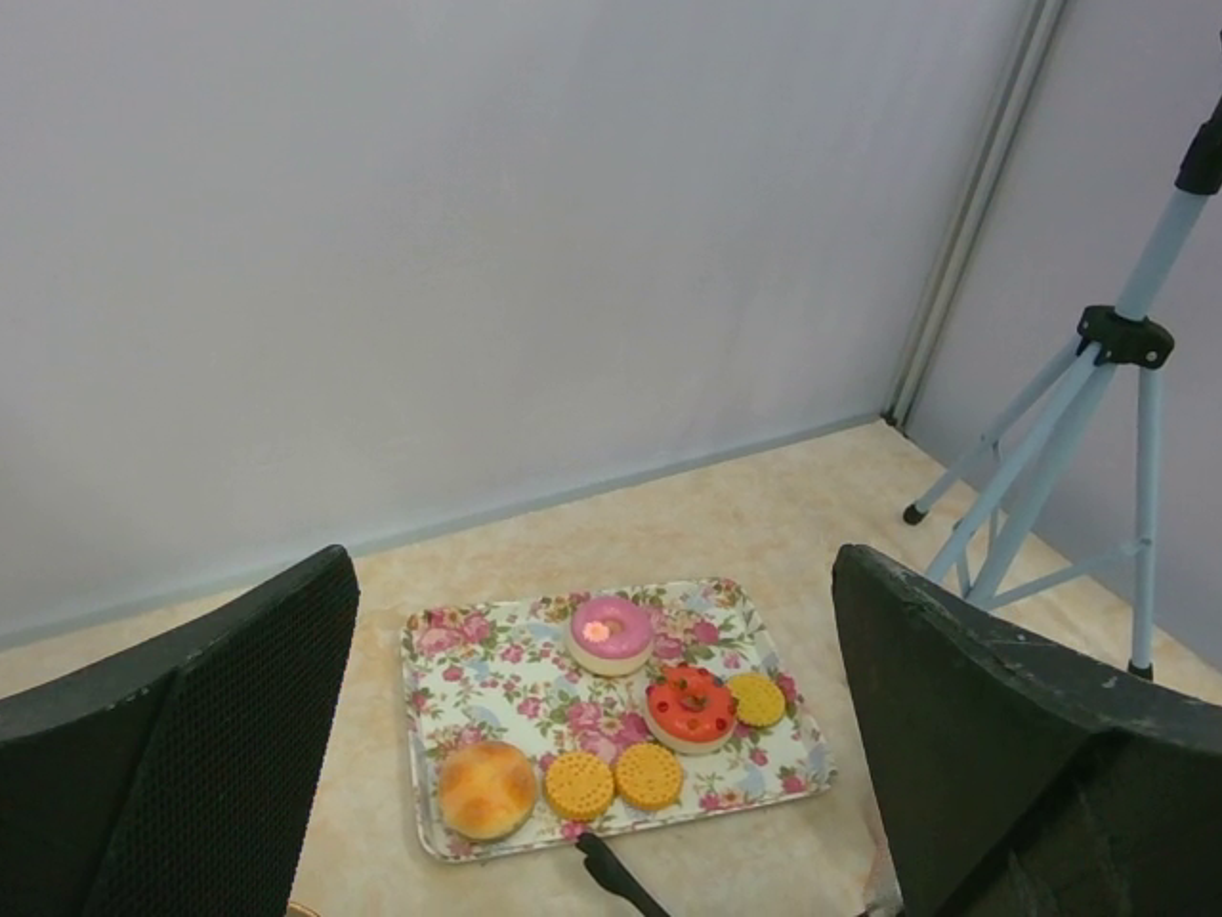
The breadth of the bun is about 2.5in.
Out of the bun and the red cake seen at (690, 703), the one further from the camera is the red cake.
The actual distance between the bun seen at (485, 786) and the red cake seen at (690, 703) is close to 6.4in.
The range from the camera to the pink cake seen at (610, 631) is 25.7in.
